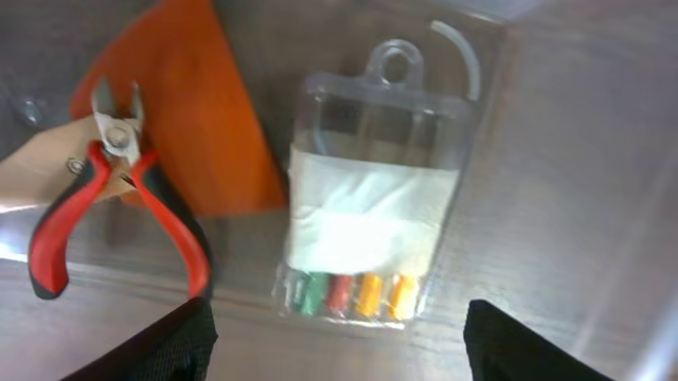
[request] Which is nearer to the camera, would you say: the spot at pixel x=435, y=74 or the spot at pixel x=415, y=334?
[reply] The spot at pixel x=435, y=74
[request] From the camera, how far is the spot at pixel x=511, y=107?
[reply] Around 6.4 in
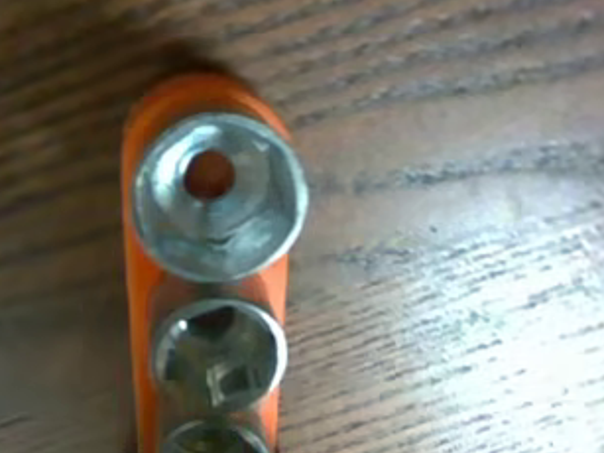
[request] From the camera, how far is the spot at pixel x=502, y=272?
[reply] Around 3.7 in
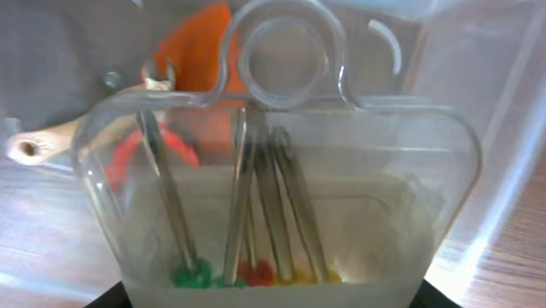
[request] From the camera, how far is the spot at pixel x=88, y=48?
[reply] Around 8.0 in
